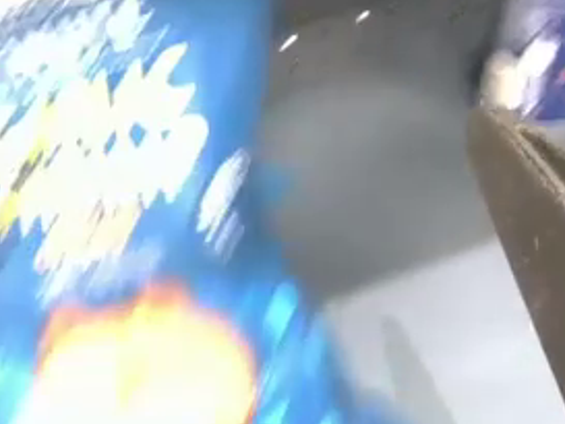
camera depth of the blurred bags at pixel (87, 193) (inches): 9.3
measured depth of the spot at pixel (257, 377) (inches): 10.3
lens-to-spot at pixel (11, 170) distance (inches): 9.4
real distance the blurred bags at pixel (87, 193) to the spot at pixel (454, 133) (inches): 11.4
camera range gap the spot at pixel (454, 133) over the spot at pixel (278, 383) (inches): 7.6
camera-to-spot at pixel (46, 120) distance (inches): 9.4
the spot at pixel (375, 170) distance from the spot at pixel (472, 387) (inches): 5.7
